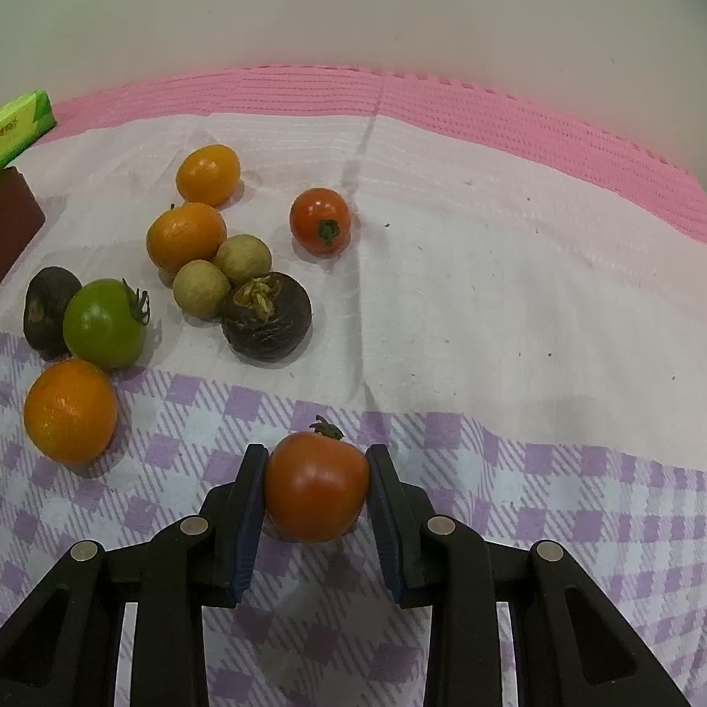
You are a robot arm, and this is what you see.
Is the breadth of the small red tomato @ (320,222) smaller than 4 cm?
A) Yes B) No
A
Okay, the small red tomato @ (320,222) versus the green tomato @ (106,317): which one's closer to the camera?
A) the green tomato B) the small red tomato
A
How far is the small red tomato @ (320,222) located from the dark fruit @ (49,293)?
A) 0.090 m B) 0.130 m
B
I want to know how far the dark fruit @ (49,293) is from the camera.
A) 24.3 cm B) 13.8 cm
B
